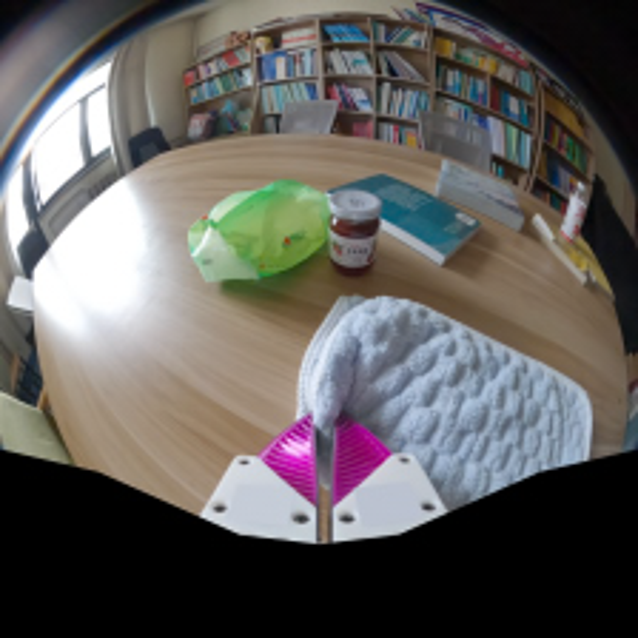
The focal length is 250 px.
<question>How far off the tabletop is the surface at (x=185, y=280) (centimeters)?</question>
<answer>approx. 0.0 centimeters</answer>
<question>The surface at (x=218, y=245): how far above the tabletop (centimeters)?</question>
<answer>approx. 6.5 centimeters</answer>
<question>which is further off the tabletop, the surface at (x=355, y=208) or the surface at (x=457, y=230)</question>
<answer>the surface at (x=355, y=208)</answer>
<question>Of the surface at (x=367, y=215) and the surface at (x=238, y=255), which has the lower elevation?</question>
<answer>the surface at (x=238, y=255)</answer>
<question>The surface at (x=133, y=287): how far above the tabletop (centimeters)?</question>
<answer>approx. 0.0 centimeters</answer>
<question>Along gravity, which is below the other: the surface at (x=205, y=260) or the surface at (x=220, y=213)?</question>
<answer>the surface at (x=205, y=260)</answer>
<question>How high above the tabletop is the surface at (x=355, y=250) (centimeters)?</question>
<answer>approx. 4.3 centimeters</answer>
